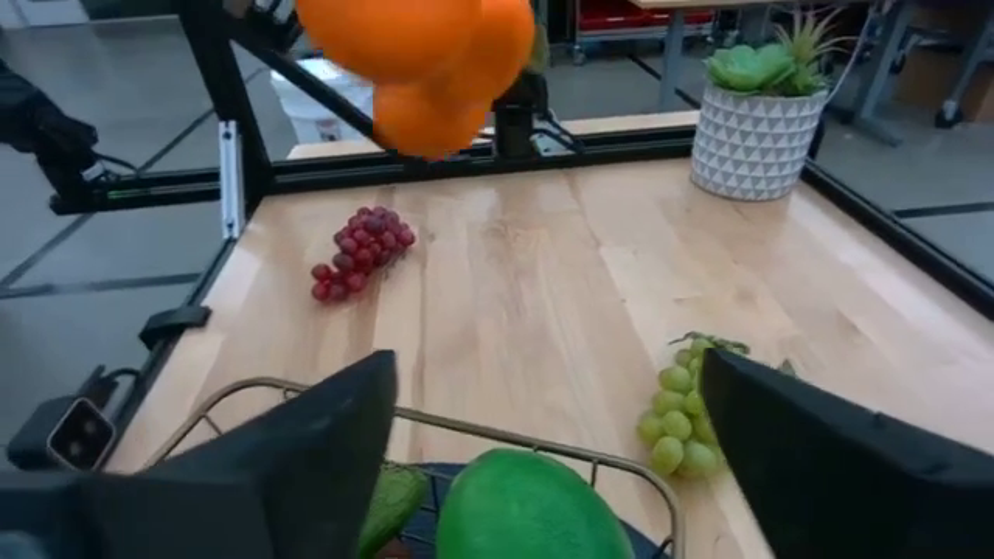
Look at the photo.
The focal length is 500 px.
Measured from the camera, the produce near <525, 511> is 17.3 cm away.
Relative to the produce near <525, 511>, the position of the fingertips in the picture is higher.
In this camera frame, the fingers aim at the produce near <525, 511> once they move down.
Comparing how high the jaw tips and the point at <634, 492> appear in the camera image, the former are higher.
